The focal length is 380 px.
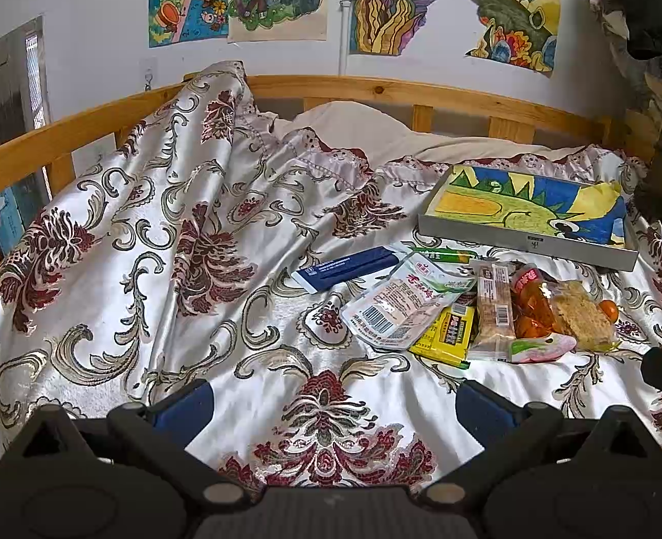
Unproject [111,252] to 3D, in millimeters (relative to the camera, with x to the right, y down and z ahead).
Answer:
(-216, -19, 330)

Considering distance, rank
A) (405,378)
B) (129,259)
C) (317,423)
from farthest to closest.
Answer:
(129,259) → (405,378) → (317,423)

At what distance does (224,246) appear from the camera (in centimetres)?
46.6

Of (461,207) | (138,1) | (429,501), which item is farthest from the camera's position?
(138,1)

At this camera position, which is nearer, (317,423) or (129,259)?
(317,423)

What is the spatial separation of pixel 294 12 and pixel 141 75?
1.558 ft

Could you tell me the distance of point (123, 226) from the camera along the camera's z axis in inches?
14.39

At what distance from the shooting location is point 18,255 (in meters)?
0.251

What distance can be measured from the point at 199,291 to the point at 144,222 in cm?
10.7

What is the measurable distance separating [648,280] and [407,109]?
0.632 meters

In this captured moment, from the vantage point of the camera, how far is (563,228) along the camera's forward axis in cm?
54.5

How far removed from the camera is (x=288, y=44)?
2.717 ft

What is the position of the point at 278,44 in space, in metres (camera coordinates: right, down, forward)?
(-0.132, -0.566, 0.831)

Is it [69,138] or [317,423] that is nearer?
[317,423]

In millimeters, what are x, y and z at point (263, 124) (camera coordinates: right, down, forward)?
(-137, -295, 726)

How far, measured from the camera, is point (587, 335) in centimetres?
34.3

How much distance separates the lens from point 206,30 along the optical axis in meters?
0.820

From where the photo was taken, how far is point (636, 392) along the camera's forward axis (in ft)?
0.887

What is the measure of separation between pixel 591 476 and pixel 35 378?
32.2cm

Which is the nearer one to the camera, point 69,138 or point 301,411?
point 301,411

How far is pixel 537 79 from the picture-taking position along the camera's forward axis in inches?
30.47

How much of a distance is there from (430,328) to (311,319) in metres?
0.121

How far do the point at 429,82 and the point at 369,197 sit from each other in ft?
1.413
